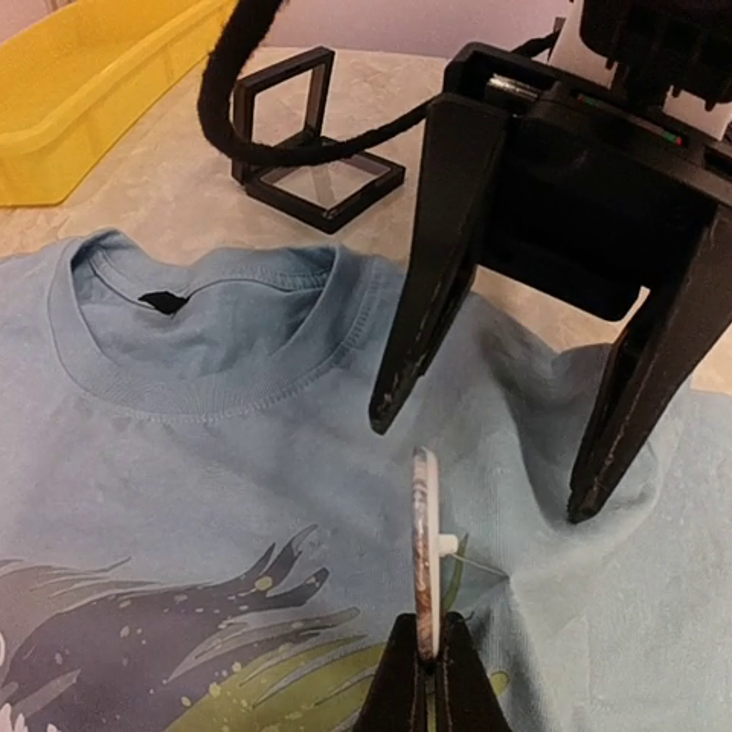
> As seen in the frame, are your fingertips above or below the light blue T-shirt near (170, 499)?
below
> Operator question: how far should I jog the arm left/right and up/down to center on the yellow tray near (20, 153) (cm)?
23.8 centimeters to the left and 9.5 centimeters up
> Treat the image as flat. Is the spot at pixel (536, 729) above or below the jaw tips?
below
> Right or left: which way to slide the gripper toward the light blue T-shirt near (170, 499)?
left
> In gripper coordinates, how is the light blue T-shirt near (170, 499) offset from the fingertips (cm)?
9.1 centimeters to the left, 3.3 centimeters down and 7.5 centimeters forward
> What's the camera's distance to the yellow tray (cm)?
24.1 centimeters
